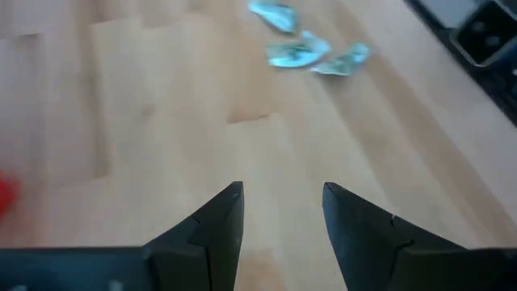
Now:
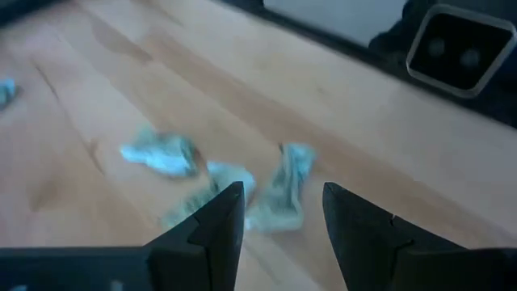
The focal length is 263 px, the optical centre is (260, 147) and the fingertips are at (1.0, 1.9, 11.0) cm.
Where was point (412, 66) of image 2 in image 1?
[456, 37]
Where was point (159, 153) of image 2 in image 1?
[276, 13]
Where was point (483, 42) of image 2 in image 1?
[503, 32]
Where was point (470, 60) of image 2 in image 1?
[492, 42]
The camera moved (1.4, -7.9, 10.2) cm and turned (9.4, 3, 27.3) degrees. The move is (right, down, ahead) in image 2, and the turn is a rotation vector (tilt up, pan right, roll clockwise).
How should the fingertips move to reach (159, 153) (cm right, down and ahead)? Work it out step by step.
Match in image 1: (276, 13)
Lens distortion: small
Without the rotation = (276, 13) rotated by (-9.4, -3, -27.3) degrees = (212, 72)
Parallax in y = 72 - 153 = -81 px
Pixels from centre = 72 - 147 = -75 px
Depth = (focal length * move down - pixels from centre * move ahead) / parallax = (263 * (-7.9) - (-75) * 10.2) / (-81) = (-2077.7 - (-765)) / (-81) = -1312.7 / (-81) = 16.2 cm
Right of the camera = (x - centre x) * depth / focal length = (159 - 260) * 16.2 / 263 = -6.2 cm
Down from the camera = (y - centre y) * depth / focal length = (153 - 147) * 16.2 / 263 = 0.4 cm
Offset = (right, down, depth) - fingertips = (-6.2, 0.4, 16.2) - (1.0, 1.9, 11.0) = (-7.2, -1.5, 5.2) cm
Between the fingers? no
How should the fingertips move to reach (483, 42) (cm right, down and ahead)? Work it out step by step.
Match in image 1: (503, 32)
Lens distortion: small
Without the rotation = (503, 32) rotated by (-9.4, -3, -27.3) degrees = (401, 0)
Parallax in x = 401 - 483 = -82 px
Pixels from centre = 401 - 260 = 141 px
Depth = (focal length * move right - pixels from centre * move ahead) / parallax = (263 * 1.4 - 141 * 10.2) / (-82) = (368.2 - 1438.2) / (-82) = -1070 / (-82) = 13.0 cm
Right of the camera ~ 11.2 cm
Down from the camera ~ -5.3 cm
Offset = (right, down, depth) - fingertips = (11.2, -5.3, 13.0) - (1.0, 1.9, 11.0) = (10.2, -7.2, 2.0) cm
Between the fingers? no
